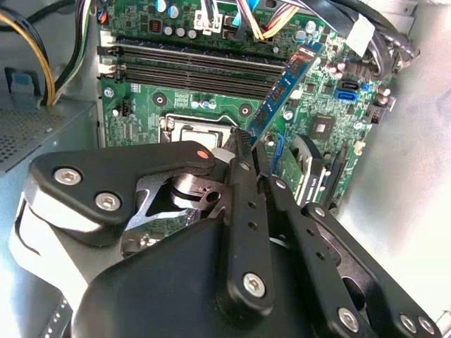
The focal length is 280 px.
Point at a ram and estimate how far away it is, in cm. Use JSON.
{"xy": [286, 87], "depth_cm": 15.4}
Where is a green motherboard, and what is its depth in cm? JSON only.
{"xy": [212, 106], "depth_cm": 24.5}
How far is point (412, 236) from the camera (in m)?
0.20
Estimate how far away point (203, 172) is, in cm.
11.4
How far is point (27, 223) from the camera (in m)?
0.08
